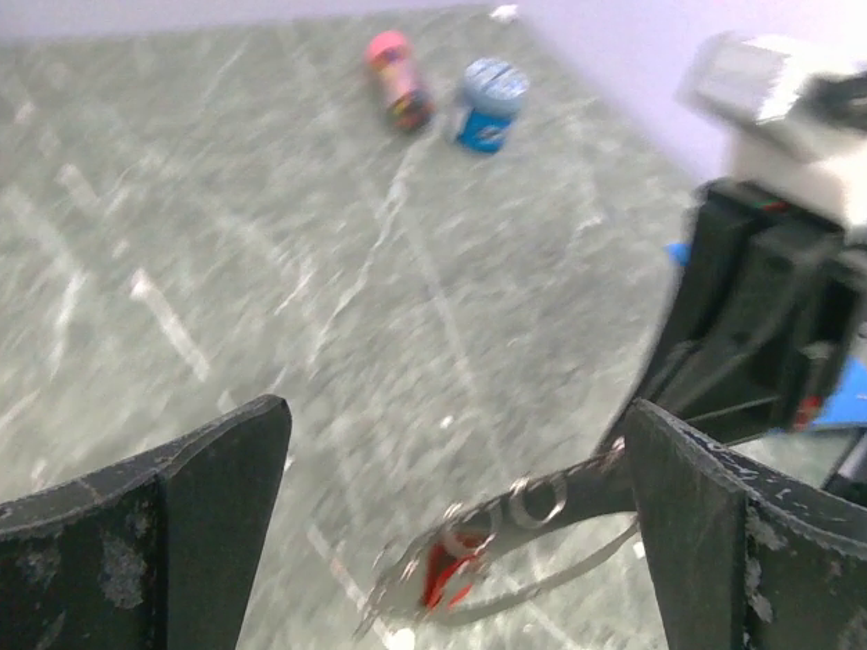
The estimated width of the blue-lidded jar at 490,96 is 6.3 cm.
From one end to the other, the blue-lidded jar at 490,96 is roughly 8.9 cm.
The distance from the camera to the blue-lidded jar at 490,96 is 57.4 cm.
